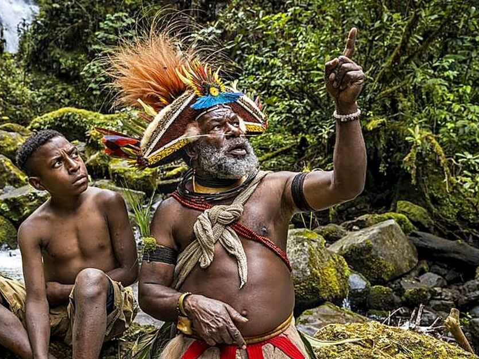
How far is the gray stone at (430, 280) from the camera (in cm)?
682.8
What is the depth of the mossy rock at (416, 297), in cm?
634.0
